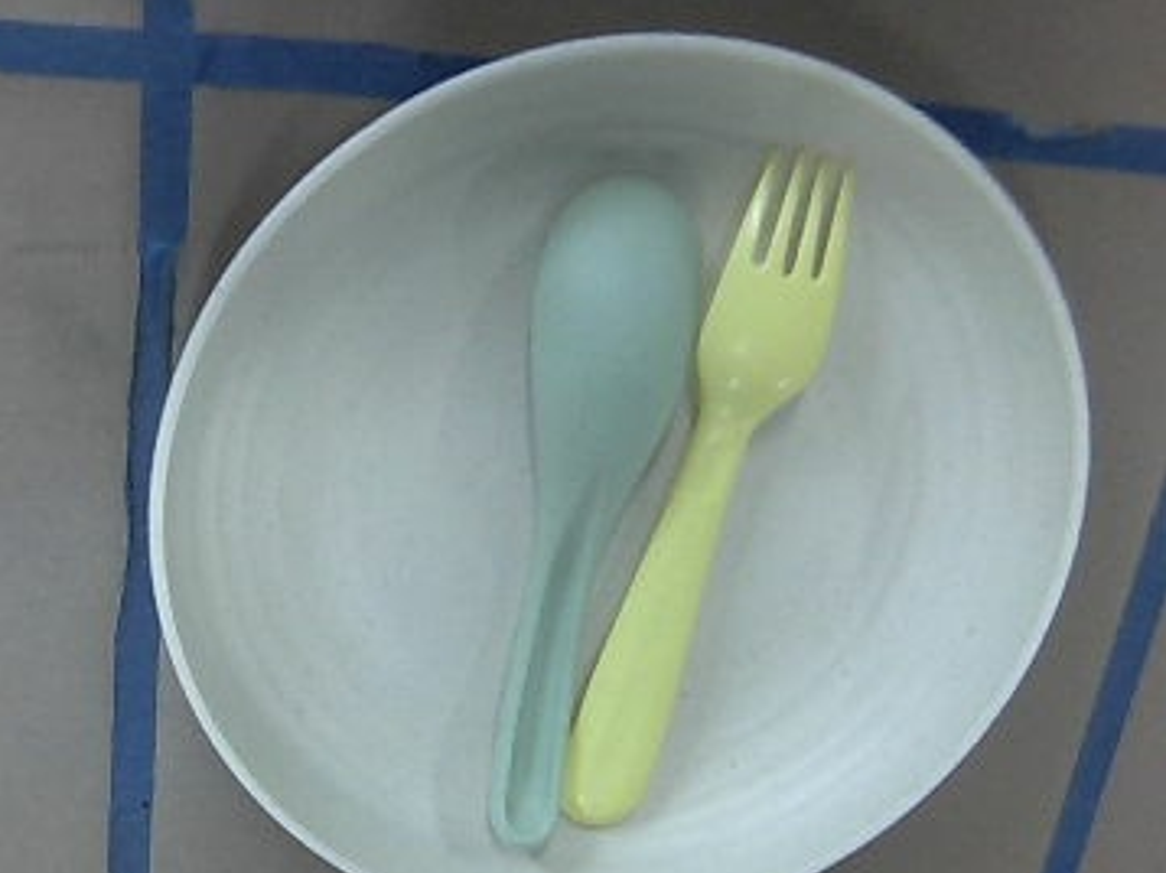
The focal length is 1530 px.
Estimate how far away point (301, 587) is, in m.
0.346
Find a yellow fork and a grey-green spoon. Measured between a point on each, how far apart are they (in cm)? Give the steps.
Yellow fork: pixel (780, 285), depth ≈ 31.1 cm
Grey-green spoon: pixel (613, 301), depth ≈ 31.5 cm
Offset in the image plane ≈ 3.3 cm
Depth offset = 31.5 - 31.1 = 0.4 cm
Straight-line distance = √(offset in the image plane² + depth offset²) = √(3.3² + 0.4²) = 3.3 cm
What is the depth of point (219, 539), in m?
0.331
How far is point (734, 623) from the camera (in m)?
0.362
